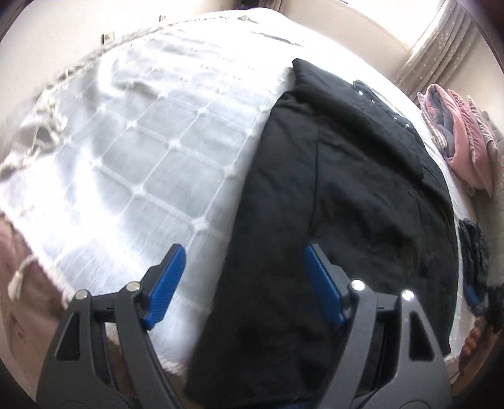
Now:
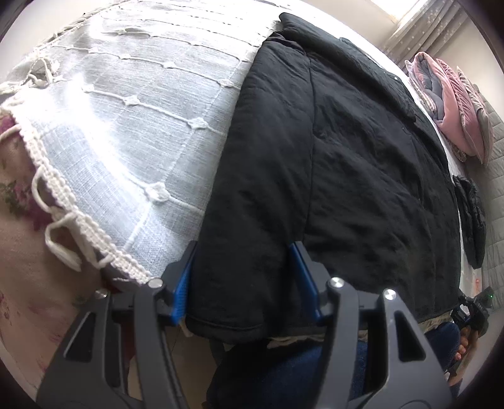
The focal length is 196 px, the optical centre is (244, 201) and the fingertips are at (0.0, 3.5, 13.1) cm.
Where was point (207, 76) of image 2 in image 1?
[211, 162]
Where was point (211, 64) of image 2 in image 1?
[216, 143]
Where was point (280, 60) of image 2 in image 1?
[287, 140]
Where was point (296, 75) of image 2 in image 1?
[300, 162]
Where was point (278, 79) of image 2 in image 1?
[281, 171]
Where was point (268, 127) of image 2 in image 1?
[266, 234]
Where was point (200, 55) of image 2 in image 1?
[205, 130]
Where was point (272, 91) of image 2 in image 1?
[273, 192]
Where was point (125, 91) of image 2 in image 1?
[132, 176]
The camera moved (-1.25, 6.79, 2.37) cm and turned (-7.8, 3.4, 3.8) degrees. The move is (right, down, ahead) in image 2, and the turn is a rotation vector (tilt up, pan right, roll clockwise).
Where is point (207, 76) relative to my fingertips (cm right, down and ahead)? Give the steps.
Match in image 1: (211, 162)
Lens distortion: too large to triangulate
Estimated depth ≈ 17.9 cm
Right of the camera ≈ -4.0 cm
Down from the camera ≈ -13.7 cm
From the fingertips = (right, down, depth) - fingertips = (-4.0, -13.7, 17.9) - (0.0, 3.5, 13.1) = (-4.0, -17.2, 4.8) cm
If I closed now, would that point be between the fingertips? no
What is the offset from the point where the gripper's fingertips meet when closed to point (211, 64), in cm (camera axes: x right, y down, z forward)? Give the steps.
Match in image 1: (216, 143)
Lens distortion: too large to triangulate
Estimated depth ≈ 18.9 cm
Right of the camera ≈ -3.9 cm
Down from the camera ≈ -16.4 cm
From the fingertips = (right, down, depth) - fingertips = (-3.9, -16.4, 18.9) - (0.0, 3.5, 13.1) = (-3.9, -19.9, 5.8) cm
If I closed now, would that point be between the fingertips? no
